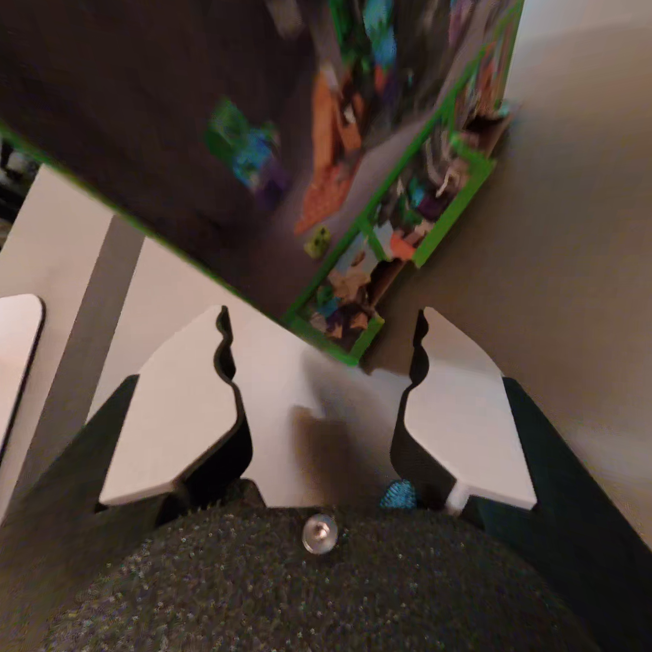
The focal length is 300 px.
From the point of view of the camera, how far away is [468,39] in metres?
0.118

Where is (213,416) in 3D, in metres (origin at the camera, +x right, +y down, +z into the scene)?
(-0.028, 0.022, 0.073)

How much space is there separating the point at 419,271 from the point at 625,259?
0.306 feet

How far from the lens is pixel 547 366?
0.455ft

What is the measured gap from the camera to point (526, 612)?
41 mm

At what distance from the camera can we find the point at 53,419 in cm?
22.1

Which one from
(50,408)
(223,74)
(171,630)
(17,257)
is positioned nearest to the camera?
(171,630)

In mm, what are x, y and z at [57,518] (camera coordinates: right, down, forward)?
(-48, 35, 53)

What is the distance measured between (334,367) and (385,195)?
0.092 metres

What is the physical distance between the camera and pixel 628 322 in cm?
13.4

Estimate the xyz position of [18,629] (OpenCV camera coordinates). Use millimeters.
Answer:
(-43, 43, 42)

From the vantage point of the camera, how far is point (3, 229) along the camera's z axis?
1692 millimetres

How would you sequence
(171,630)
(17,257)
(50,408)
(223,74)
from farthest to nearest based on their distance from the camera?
1. (17,257)
2. (50,408)
3. (223,74)
4. (171,630)

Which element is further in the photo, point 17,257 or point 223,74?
point 17,257

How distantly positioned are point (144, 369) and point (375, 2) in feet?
0.385

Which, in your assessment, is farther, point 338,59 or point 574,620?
point 338,59

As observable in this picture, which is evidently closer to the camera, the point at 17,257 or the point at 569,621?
the point at 569,621

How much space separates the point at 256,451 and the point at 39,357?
21.5 centimetres

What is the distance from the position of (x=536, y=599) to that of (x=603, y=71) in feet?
0.859

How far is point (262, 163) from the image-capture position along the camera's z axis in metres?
0.077

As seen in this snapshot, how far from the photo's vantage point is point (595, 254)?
0.481ft

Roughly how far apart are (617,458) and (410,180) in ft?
0.478

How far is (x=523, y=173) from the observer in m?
0.169
